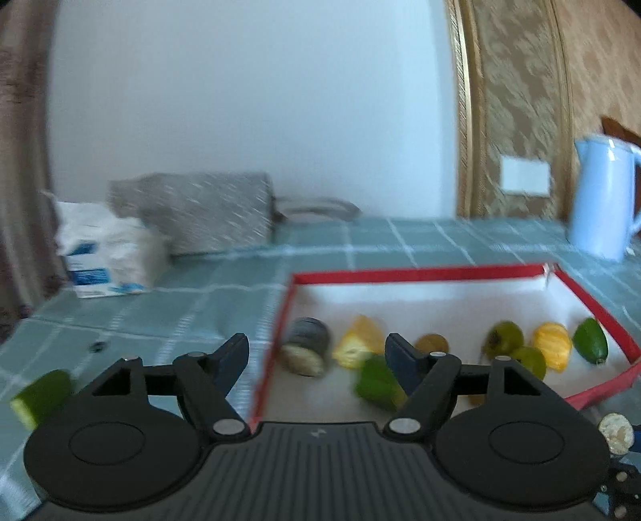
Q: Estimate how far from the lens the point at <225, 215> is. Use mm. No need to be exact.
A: 454
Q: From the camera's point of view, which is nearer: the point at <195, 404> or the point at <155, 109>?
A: point at <195, 404>
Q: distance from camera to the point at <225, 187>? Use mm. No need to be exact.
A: 443
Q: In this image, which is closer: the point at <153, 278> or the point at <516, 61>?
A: point at <153, 278>
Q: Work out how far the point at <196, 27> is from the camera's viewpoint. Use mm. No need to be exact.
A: 564
